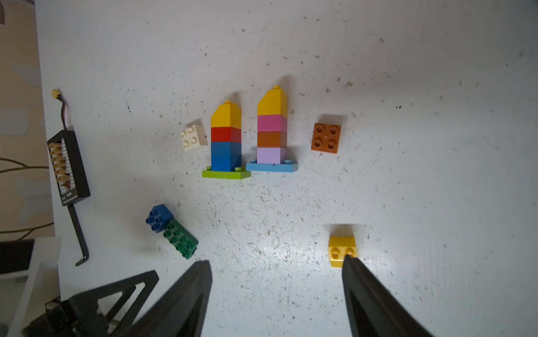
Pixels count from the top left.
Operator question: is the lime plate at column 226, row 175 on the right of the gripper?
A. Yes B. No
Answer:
B
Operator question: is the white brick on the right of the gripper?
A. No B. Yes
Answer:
A
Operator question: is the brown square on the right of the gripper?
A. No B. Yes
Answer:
B
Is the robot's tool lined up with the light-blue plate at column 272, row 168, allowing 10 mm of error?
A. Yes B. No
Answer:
B
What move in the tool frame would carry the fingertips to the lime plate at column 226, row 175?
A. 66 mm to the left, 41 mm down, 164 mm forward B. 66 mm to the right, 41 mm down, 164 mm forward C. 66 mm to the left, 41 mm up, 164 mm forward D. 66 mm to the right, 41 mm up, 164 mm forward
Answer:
A
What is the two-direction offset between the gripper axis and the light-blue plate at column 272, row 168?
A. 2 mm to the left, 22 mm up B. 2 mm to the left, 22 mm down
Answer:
B
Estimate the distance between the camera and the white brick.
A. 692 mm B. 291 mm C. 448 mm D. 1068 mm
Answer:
B
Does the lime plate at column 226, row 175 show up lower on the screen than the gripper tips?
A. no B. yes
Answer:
A
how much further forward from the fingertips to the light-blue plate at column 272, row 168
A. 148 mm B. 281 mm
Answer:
A
